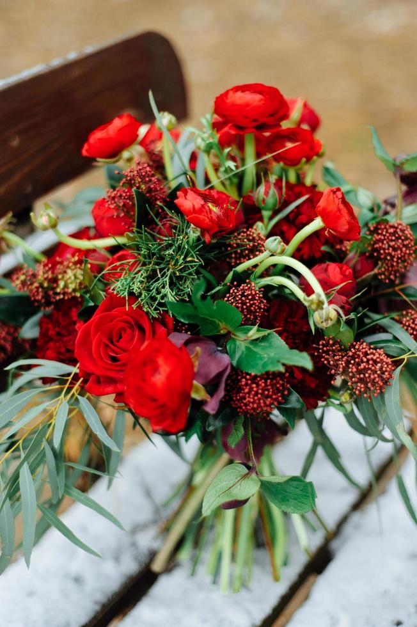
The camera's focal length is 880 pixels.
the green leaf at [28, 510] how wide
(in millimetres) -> 10
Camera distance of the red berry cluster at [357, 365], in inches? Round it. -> 23
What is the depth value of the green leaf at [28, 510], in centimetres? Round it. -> 61
